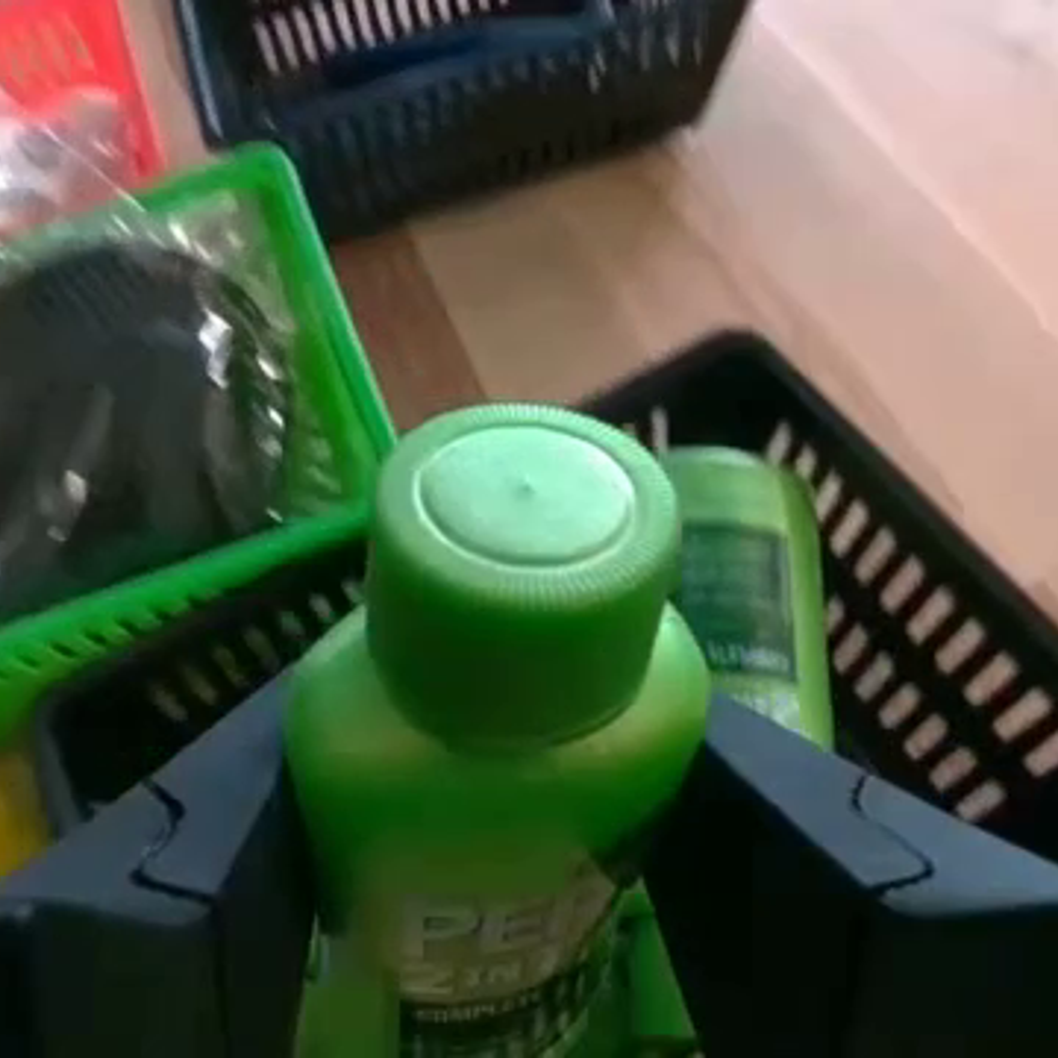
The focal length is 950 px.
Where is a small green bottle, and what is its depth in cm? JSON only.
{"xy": [471, 771], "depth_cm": 7.2}
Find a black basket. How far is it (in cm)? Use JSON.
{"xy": [965, 692], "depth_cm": 16.1}
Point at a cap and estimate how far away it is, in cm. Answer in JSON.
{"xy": [524, 559], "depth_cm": 6.4}
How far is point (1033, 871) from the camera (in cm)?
6.1
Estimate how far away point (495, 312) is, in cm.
26.9
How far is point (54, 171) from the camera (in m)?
0.25
